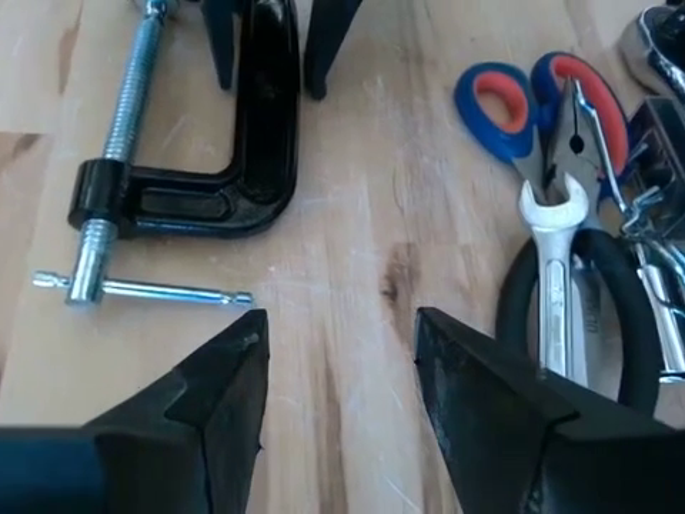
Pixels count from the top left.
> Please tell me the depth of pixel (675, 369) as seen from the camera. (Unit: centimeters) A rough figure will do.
18 centimeters
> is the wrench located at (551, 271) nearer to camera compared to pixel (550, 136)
yes
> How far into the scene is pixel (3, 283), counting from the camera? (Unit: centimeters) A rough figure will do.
15 centimeters
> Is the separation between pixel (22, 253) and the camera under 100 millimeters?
no
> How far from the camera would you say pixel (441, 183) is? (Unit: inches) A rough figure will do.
8 inches
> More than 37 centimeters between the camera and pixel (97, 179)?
no
